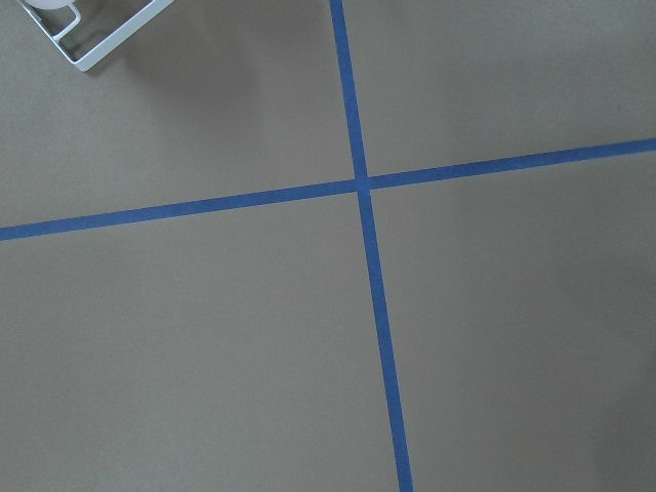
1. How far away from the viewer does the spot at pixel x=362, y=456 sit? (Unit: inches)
14 in
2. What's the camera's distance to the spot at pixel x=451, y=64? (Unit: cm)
37 cm
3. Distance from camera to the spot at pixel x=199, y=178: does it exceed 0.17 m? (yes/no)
yes
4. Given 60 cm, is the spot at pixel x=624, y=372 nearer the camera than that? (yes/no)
yes
